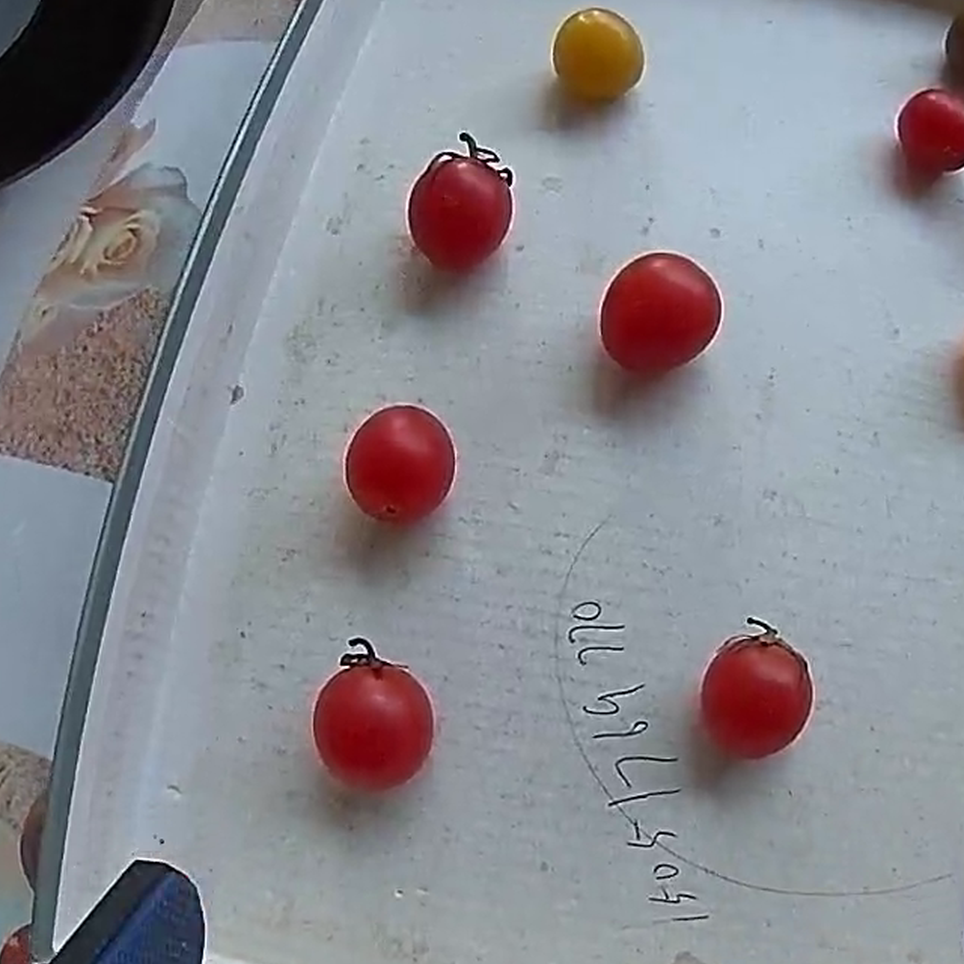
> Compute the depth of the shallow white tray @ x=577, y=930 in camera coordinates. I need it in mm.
roughly 167 mm
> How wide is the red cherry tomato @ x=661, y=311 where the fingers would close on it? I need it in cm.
roughly 2.3 cm
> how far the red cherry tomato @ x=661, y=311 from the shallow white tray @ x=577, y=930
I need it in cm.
roughly 11.7 cm
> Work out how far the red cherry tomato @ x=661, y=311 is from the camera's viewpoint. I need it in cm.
roughly 16.9 cm
